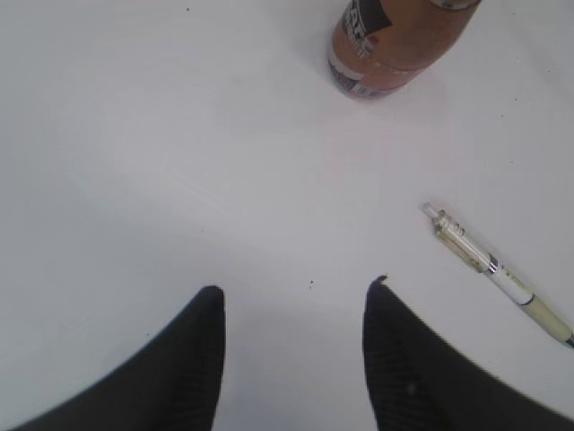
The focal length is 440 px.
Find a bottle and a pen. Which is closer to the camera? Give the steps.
Bottle: at (386, 40), depth ~ 21.9 cm
Pen: at (449, 231), depth ~ 28.9 cm
Depths: 21.9 < 28.9
Answer: bottle
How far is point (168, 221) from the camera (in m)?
0.27
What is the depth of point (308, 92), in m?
0.29
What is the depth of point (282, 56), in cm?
28.7
